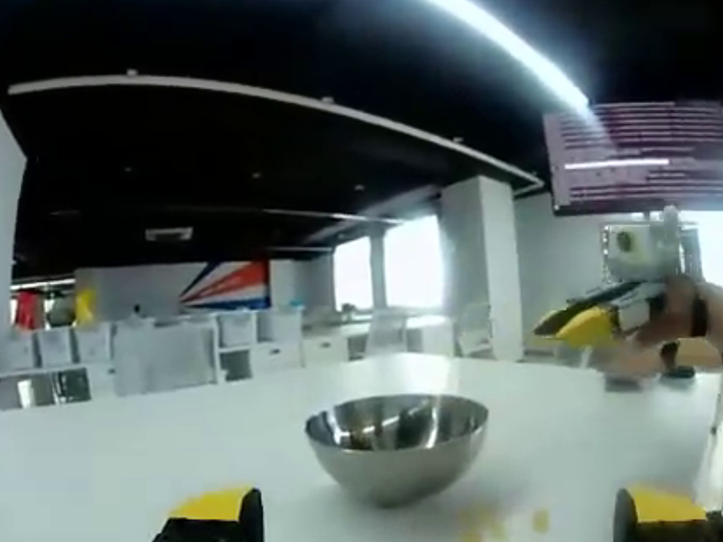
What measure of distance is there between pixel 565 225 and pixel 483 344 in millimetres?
2139

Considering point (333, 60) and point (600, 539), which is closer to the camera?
point (600, 539)

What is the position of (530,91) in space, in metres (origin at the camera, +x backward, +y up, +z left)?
(-2.851, 1.707, -1.438)

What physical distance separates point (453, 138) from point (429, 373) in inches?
133.71

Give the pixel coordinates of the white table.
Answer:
[44,502]

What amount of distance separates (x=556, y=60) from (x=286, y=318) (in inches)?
111.74

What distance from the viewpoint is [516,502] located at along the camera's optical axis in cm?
29.0

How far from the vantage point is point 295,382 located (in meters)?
1.08

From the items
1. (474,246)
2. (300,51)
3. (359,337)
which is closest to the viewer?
(300,51)

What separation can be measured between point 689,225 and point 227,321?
2560 mm

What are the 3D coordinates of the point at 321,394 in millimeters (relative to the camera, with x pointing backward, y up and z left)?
(-885, -303, 107)

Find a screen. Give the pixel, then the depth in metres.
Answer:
(640, 157), 0.795 metres

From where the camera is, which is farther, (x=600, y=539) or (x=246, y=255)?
(x=246, y=255)

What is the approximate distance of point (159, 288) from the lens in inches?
266.46

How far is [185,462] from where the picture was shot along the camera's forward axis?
0.47 metres

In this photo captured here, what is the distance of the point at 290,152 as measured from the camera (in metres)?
3.98

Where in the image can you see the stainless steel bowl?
(396,447)

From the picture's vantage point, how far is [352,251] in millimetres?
6106

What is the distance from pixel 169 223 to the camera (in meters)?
5.83

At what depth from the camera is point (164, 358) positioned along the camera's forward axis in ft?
6.85
